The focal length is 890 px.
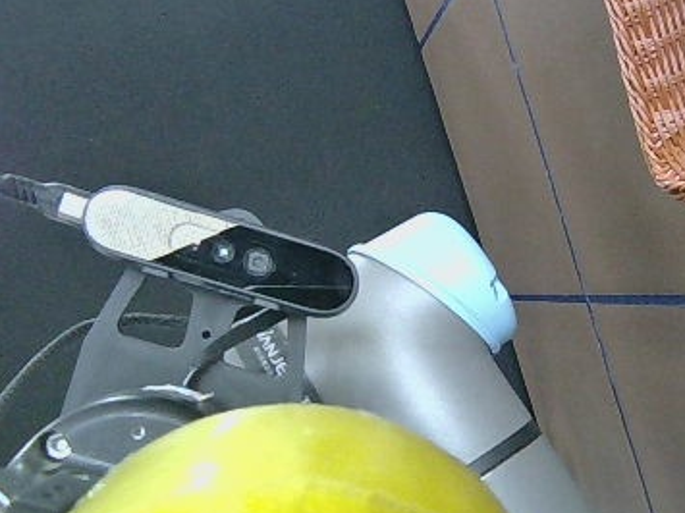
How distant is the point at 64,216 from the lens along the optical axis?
30.6 centimetres

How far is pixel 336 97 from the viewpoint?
136.1cm

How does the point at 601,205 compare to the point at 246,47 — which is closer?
the point at 601,205

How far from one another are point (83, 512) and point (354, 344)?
0.28 m

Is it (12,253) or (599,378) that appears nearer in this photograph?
(599,378)

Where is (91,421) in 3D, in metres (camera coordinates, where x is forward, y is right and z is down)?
(0.297, -0.080, 0.053)

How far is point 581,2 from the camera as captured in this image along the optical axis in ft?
2.45

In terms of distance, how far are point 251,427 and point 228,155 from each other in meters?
1.22

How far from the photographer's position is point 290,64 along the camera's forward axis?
53.48 inches

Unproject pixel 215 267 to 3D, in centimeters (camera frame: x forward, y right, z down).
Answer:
(31.2, -4.3, 0.4)

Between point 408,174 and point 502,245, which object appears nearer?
point 502,245

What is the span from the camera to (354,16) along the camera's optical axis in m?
1.36

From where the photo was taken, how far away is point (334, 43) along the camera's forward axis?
1.36 meters

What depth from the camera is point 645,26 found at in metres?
0.54

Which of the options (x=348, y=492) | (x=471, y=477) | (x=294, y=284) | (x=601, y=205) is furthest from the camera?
(x=601, y=205)

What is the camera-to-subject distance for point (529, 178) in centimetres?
103.2

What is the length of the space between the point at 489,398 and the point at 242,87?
3.283 ft

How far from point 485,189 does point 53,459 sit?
1.01 metres

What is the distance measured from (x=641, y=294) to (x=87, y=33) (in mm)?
902

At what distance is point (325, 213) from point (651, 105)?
0.84 meters

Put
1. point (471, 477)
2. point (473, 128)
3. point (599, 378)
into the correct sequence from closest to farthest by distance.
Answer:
point (471, 477) → point (599, 378) → point (473, 128)

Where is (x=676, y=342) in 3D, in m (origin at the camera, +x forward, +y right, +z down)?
(0.762, 0.295, 0.076)

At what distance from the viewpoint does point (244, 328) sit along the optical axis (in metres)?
0.32
